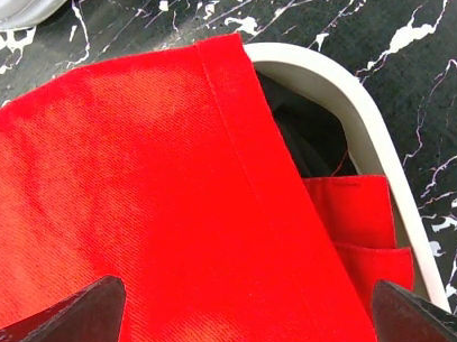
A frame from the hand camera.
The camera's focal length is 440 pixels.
Is the gripper lined up with the basin seen at (365,130) to within 30 mm?
A) No
B) Yes
Answer:
A) No
How far forward must the end effector still travel before its fingertips come level with the basin seen at (365,130)?
A) 223 mm
B) 143 mm
C) 92 mm
D) 59 mm
Answer:
C) 92 mm
